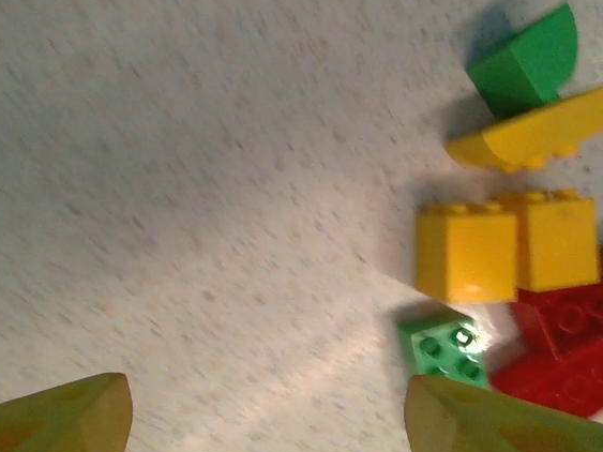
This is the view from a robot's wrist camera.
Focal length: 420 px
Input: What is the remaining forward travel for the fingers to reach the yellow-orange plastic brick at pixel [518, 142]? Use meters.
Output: Roughly 0.111 meters
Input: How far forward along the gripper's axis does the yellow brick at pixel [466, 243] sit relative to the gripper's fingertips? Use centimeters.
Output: Roughly 9.2 centimeters
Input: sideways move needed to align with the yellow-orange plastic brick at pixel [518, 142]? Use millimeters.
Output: Right: 107 millimeters
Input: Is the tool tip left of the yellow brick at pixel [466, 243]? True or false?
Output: True
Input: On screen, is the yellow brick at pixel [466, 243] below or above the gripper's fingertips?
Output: Above
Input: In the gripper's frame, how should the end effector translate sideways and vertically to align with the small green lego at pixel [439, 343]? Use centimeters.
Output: Right: 8.1 centimeters, then down: 5.7 centimeters
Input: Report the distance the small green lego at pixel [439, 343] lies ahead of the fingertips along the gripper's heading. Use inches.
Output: Roughly 3.4 inches
